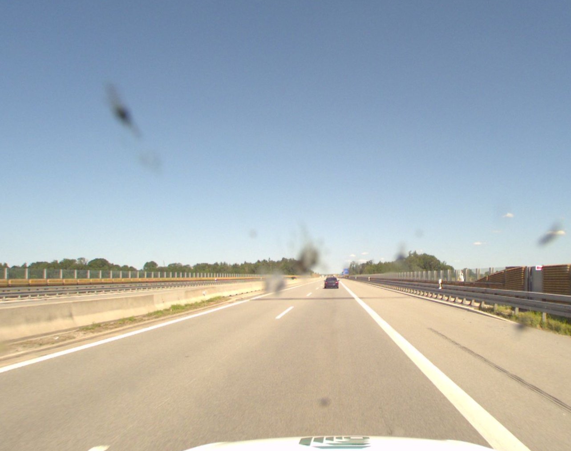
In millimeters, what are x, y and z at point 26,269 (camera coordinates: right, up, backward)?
(-18579, -3350, -33389)

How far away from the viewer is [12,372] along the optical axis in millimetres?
7456

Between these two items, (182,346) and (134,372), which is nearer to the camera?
(134,372)

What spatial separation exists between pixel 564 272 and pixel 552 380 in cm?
949

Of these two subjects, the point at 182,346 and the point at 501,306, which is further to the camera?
the point at 501,306

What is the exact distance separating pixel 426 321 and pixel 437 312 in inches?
122

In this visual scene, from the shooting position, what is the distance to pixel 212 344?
32.9ft

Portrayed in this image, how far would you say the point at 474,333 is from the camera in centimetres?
1041

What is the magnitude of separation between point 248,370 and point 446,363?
3.35 m

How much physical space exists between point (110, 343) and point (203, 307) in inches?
464

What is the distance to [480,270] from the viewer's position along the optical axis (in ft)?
72.1

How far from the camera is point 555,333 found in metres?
10.1

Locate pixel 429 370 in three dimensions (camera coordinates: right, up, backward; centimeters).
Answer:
(230, -227, -645)

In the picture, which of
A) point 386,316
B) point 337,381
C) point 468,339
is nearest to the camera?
point 337,381

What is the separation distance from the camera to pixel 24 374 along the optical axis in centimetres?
727

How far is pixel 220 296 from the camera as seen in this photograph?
2856 centimetres

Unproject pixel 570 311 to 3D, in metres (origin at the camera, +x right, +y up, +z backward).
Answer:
(7.40, -2.17, -10.31)

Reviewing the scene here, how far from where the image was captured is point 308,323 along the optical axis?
45.4 feet

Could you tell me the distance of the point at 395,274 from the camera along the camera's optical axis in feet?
176

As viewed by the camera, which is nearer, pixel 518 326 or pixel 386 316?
pixel 518 326

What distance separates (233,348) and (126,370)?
248 centimetres

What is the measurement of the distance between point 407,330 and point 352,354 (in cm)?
400

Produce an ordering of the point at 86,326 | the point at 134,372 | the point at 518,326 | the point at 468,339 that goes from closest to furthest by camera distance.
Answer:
the point at 134,372 → the point at 468,339 → the point at 518,326 → the point at 86,326
